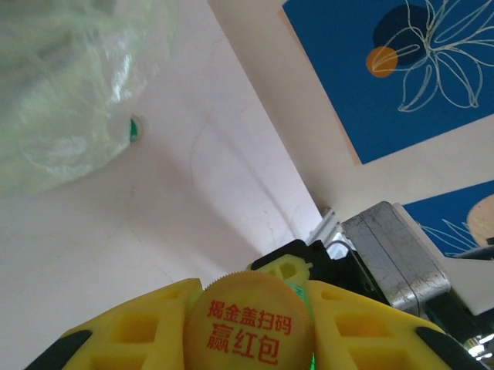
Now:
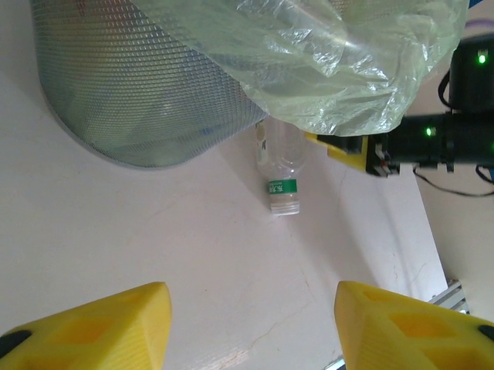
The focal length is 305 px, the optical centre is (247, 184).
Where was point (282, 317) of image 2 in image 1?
hidden
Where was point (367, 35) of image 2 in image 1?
moved
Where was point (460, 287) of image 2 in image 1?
[333, 213]
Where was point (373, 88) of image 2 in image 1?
moved
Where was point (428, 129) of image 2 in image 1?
moved
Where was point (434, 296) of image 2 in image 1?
[311, 232]
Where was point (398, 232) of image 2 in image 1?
[265, 187]
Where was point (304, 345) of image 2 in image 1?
hidden
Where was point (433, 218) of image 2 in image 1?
[299, 158]
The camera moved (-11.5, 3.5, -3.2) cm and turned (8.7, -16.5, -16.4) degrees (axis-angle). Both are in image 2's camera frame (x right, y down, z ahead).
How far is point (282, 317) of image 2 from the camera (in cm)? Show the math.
Same point in image 1: hidden, so can't triangulate
Depth ≈ 40.9 cm
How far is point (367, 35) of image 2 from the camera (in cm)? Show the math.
Same point in image 1: it moved, so can't triangulate
Depth ≈ 12.8 cm
